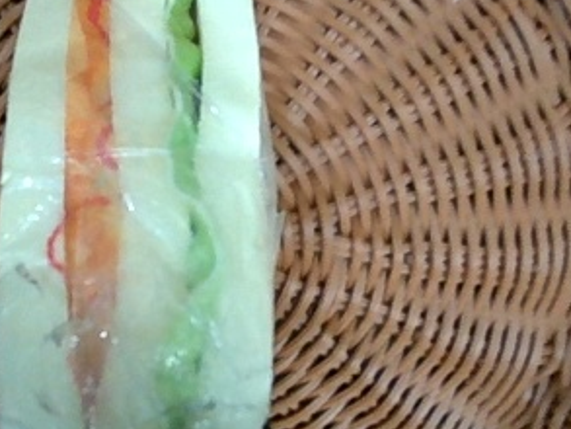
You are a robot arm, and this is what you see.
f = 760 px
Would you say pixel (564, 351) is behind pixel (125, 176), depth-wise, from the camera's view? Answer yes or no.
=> Yes.
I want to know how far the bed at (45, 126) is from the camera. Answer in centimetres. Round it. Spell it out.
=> Not in this picture.
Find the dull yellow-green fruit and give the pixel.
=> Not in frame.
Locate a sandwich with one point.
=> (131, 312)
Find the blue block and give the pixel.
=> Not in the image.
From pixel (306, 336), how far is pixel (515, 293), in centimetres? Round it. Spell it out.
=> Six centimetres.
